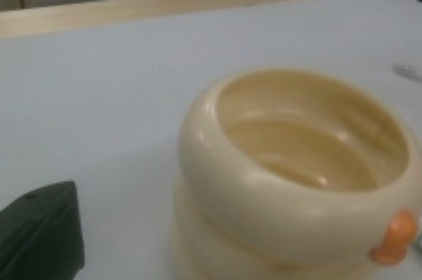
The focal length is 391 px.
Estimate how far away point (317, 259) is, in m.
0.133
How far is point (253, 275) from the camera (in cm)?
14.9
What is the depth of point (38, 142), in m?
0.262
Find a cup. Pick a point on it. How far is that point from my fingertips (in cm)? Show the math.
Where the fingertips would meet: at (250, 198), depth ≈ 11.4 cm
Cup: at (295, 200), depth ≈ 12.6 cm
Ahead = object depth - fingertip depth = 12.6 - 11.4 = 1.2 cm
Right of the fingertips ≈ 1.6 cm
Down from the fingertips ≈ 0.1 cm
Straight-line distance = √(ahead² + right² + down²) = √(1.2² + 1.6² + 0.1²) = 2.0 cm
